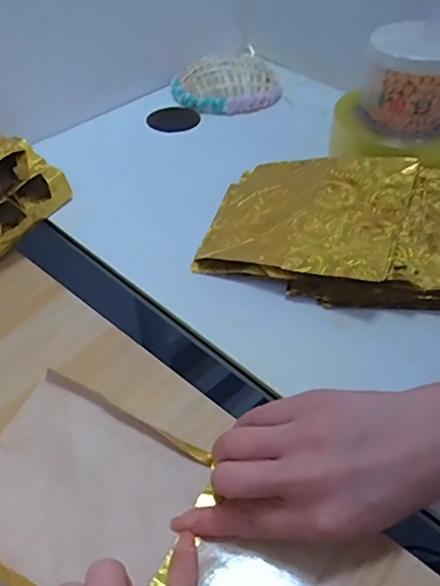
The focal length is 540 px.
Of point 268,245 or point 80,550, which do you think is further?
point 268,245

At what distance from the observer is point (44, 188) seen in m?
0.45

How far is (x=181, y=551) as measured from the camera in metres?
0.28

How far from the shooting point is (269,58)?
0.70 meters

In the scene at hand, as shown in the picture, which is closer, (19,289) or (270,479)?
(270,479)

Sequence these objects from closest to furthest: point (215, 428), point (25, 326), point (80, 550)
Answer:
1. point (80, 550)
2. point (215, 428)
3. point (25, 326)

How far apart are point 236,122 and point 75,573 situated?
0.48 metres

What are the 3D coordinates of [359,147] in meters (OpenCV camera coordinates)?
(0.126, -0.132, 0.499)

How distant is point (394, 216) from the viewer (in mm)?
419

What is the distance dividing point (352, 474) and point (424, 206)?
272 mm

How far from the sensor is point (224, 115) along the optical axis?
607mm

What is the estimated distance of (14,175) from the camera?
42.0 cm

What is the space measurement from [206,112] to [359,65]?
0.17 m

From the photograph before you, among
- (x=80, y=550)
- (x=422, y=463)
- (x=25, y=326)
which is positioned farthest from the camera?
(x=25, y=326)

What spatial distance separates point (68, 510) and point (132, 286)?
178 mm

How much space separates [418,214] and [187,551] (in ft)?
1.01

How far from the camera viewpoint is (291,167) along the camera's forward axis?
0.50m

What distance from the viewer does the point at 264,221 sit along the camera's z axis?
448 millimetres

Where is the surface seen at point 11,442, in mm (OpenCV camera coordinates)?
(-126, 91, 322)

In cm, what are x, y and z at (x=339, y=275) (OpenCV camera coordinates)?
(8.3, -1.2, 38.1)

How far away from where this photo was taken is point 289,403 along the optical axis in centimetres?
27.8

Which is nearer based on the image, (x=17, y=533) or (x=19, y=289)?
(x=17, y=533)

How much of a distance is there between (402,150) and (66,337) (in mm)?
325
